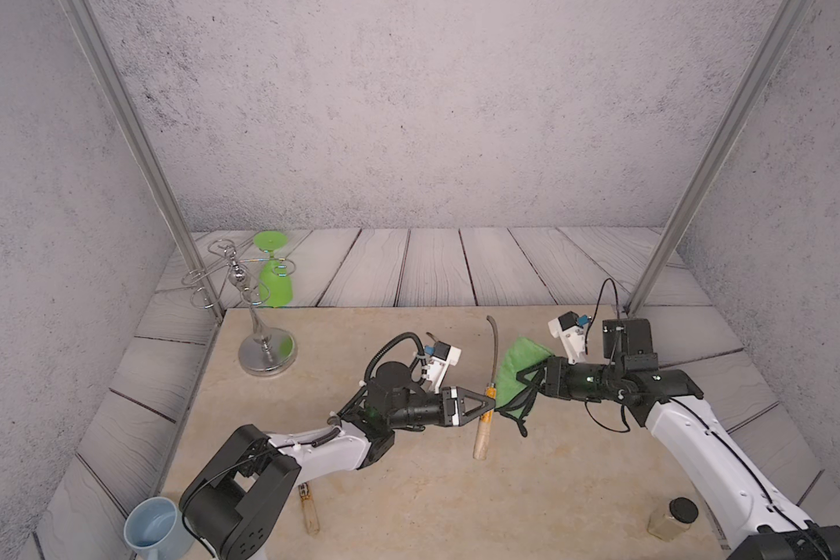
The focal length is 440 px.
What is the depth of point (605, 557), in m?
0.818
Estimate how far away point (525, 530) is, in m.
0.849
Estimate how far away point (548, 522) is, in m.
0.858
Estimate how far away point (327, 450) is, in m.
0.576
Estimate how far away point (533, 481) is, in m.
0.911
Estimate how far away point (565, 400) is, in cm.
71.7
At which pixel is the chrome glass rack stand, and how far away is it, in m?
(270, 353), 1.135 m
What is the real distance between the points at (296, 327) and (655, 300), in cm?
98.0
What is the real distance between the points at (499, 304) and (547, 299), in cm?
13.9
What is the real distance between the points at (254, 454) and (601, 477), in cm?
72.7
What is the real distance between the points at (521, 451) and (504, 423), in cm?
23.0
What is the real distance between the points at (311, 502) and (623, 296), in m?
0.998
